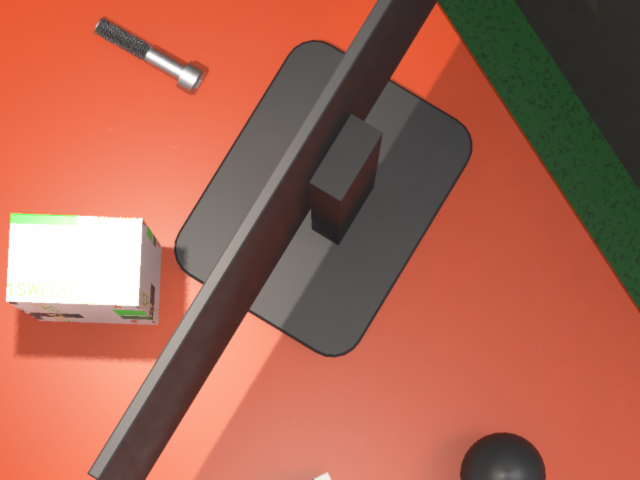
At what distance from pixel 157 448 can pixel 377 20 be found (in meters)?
0.397

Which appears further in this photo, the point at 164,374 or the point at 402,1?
the point at 402,1

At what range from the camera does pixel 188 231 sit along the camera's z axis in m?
1.730

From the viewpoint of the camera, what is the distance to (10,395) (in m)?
1.725

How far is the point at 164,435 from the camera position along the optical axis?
1536 mm

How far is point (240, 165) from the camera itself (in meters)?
1.736

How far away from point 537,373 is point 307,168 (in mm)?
398

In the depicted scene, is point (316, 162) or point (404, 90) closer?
point (316, 162)

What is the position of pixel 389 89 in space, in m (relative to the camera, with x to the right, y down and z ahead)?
(0.056, -0.121, 1.742)

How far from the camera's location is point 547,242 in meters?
1.738

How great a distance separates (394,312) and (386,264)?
0.040m

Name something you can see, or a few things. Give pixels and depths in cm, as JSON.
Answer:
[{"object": "bolt", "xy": [153, 56], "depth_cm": 173.6}, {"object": "monitor", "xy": [329, 245], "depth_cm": 172.8}]

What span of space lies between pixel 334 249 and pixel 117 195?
181 mm

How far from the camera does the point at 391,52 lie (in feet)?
4.958

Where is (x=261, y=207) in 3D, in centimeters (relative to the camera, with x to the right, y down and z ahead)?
(-3.5, -1.9, 129.4)

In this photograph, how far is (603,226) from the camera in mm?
2359

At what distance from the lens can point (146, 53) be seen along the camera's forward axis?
1737mm
